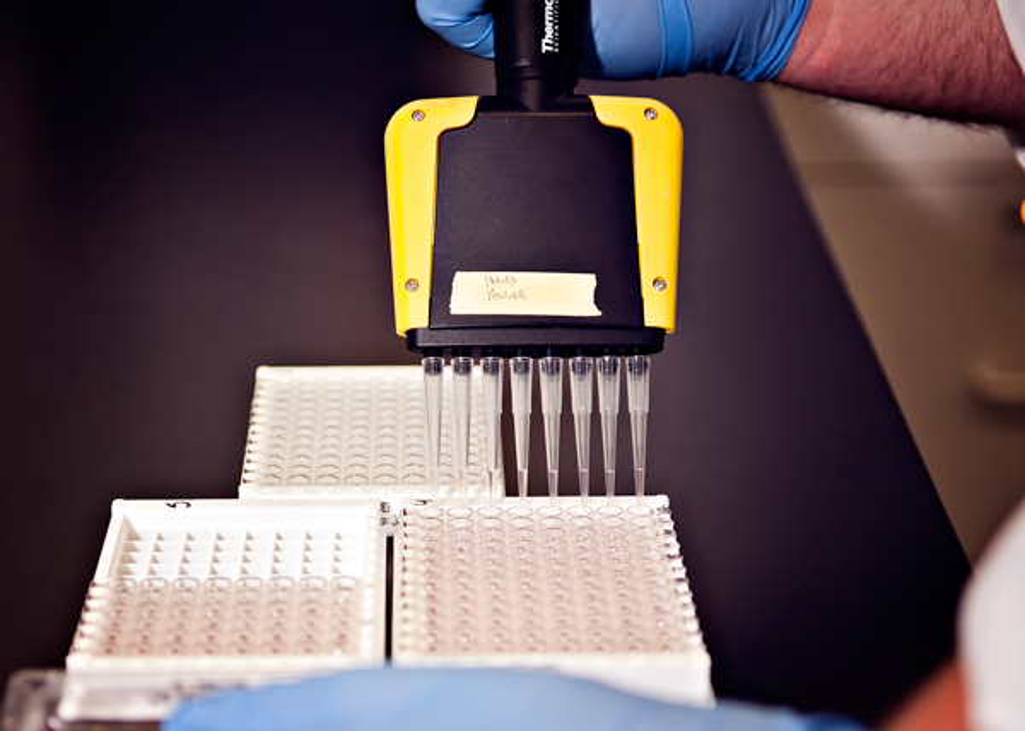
the white label tape on pipette at pixel (525,294) length: 4.2 centimeters
the row of pipette tips at pixel (547,412) max extent: 7.1 centimeters
closer to viewer the white plastic plate frame at pixel (212,673) vs the row of pipette tips at pixel (547,412): the white plastic plate frame
